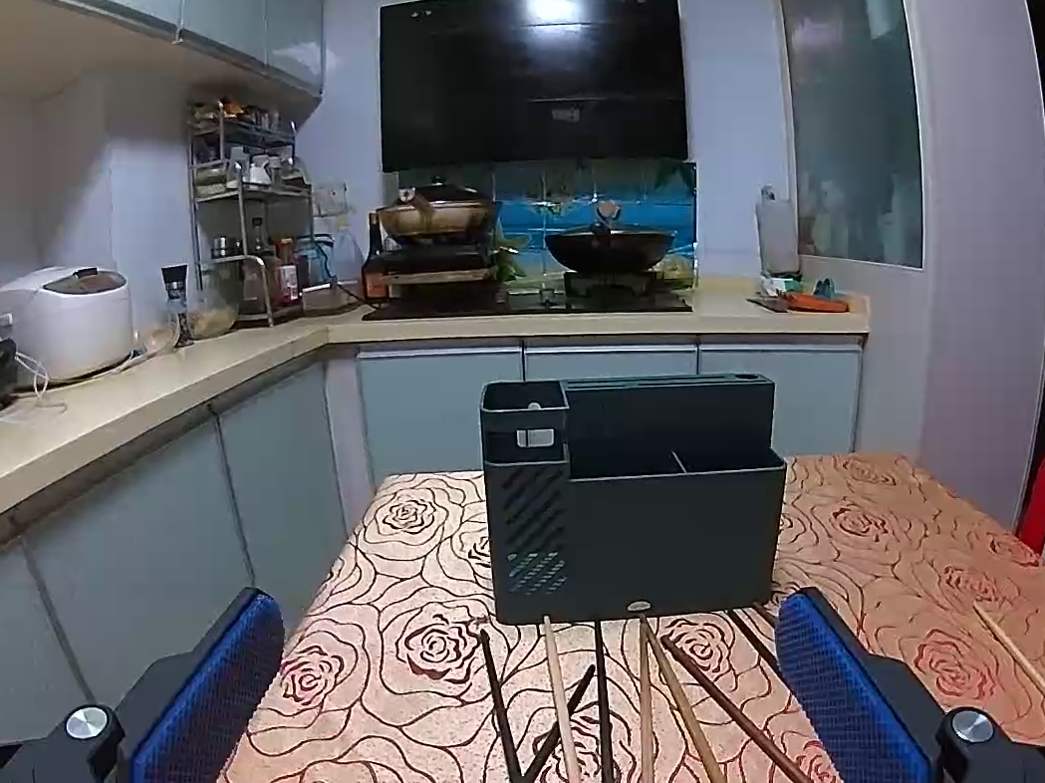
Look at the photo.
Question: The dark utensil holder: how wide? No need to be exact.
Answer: around 20 cm

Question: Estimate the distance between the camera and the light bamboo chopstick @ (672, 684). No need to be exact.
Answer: around 35 cm

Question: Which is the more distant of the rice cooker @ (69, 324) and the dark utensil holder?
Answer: the rice cooker

